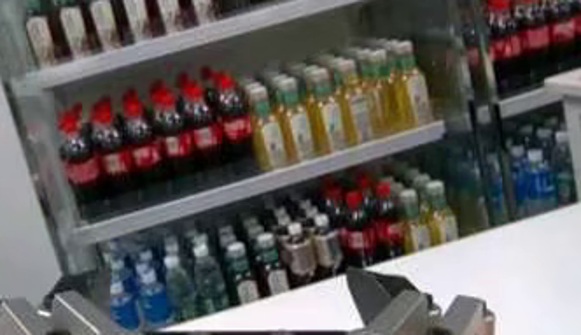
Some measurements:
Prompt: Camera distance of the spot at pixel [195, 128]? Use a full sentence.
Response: The distance between the lens and the spot at pixel [195, 128] is 4.2 ft.

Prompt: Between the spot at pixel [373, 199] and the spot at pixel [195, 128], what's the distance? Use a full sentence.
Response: The Euclidean distance from the spot at pixel [373, 199] to the spot at pixel [195, 128] measures 1.5 ft.

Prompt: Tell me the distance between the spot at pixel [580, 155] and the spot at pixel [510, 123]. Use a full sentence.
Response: Between the spot at pixel [580, 155] and the spot at pixel [510, 123], the distance is 1.1 ft.

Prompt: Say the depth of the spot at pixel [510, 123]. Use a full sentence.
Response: The spot at pixel [510, 123] lies at roughly 5.3 ft from the camera.

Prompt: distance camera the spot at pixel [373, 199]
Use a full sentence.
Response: The spot at pixel [373, 199] is at a depth of 4.6 ft.

